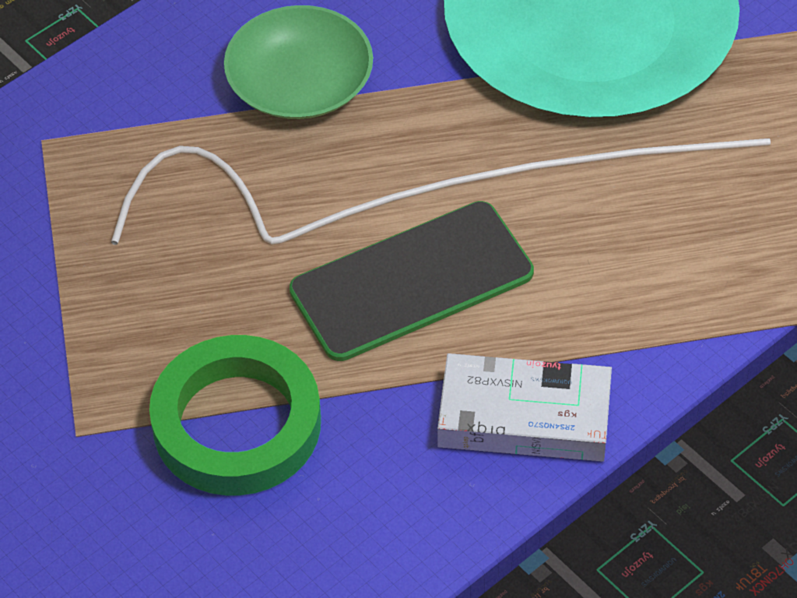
the box seen at column 524, row 407 camera range	1.62 m
nearer item, the surface at column 708, row 476 vs the bowl seen at column 298, row 61	The bowl seen at column 298, row 61
distance from camera to the phone seen at column 410, row 280	1.71 m
real distance the bowl seen at column 298, row 61 to the phone seen at column 410, row 280	0.22 m
the surface at column 274, row 399 range from camera	1.66 m
depth of the surface at column 479, row 452	1.63 m
lens-to-surface at column 721, row 446 distance	2.60 m
